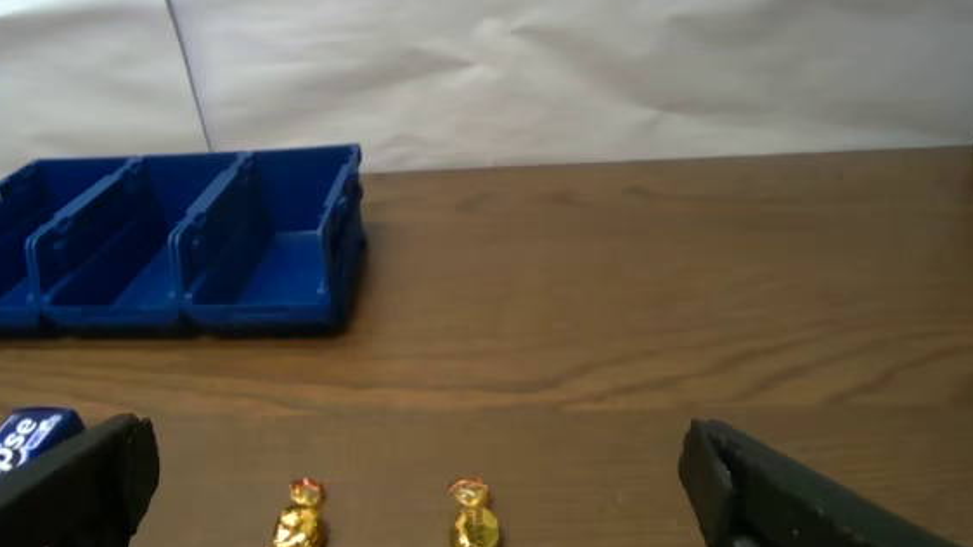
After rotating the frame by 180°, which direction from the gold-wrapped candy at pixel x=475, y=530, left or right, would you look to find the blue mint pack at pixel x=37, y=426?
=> Right.
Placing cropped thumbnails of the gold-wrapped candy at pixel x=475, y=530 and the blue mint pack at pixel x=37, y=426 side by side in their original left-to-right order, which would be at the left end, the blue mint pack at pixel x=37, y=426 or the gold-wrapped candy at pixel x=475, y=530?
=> The blue mint pack.
